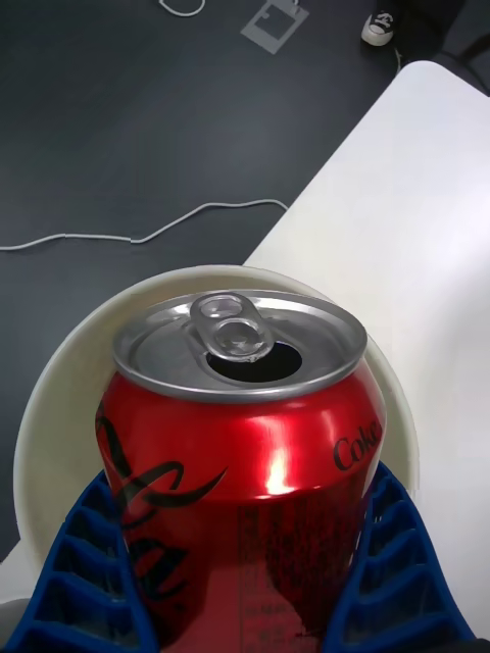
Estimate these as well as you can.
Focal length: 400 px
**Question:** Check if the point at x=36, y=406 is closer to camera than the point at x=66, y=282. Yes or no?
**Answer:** Yes.

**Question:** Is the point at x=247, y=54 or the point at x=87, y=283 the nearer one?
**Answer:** The point at x=87, y=283.

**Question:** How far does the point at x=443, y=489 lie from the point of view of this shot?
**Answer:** 0.44 meters.

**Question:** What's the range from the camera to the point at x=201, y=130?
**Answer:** 1.39 meters.

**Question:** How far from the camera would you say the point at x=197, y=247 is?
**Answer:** 1.30 meters.

